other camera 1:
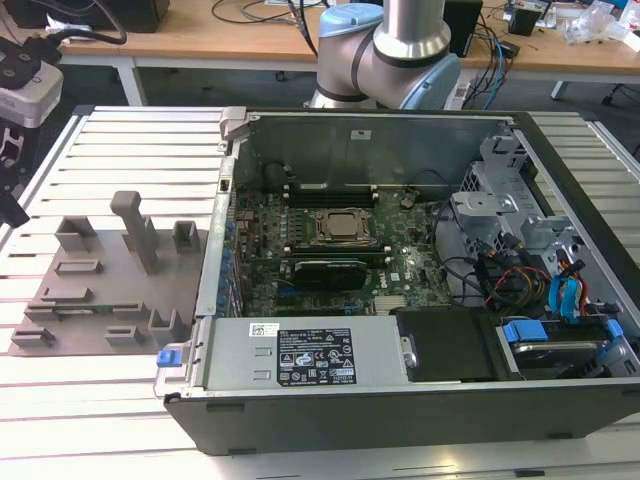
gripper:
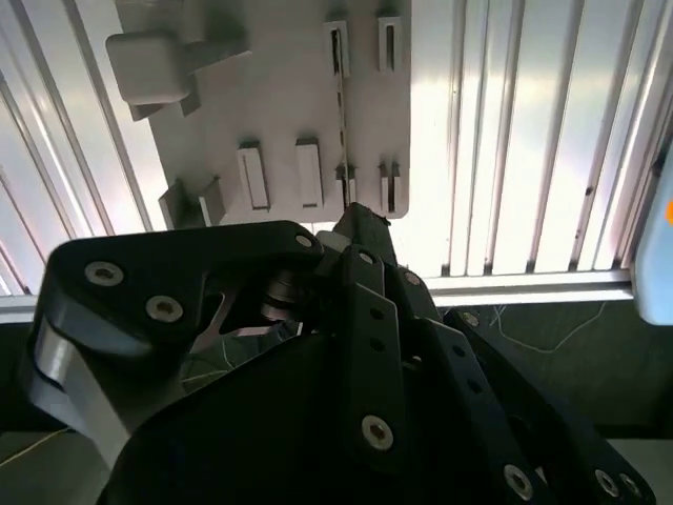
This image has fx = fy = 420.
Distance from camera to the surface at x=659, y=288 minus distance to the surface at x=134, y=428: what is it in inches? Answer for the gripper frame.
11.5
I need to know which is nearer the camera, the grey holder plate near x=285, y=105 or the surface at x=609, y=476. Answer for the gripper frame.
surface at x=609, y=476
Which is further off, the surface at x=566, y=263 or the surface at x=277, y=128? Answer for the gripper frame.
surface at x=566, y=263
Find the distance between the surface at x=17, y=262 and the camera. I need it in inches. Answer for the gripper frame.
16.5
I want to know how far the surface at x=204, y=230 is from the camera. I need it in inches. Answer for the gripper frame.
3.9
